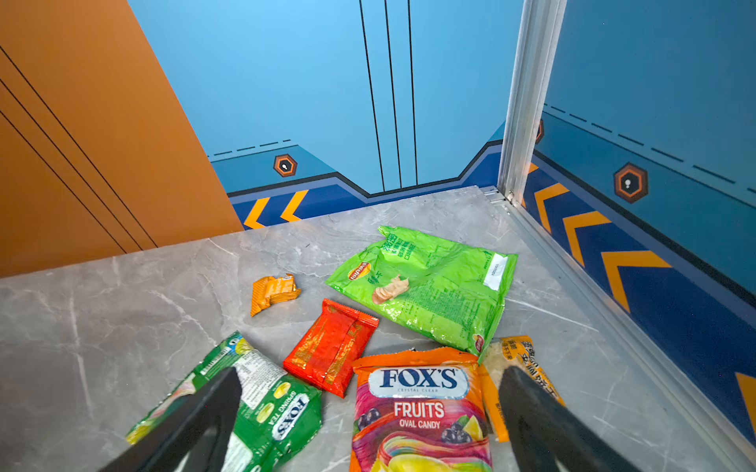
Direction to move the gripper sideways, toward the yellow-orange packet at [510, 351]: right.
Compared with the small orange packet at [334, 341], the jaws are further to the right in the image.
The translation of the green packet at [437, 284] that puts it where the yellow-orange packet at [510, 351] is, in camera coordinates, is 62 millimetres to the right, 55 millimetres down and 69 millimetres back.
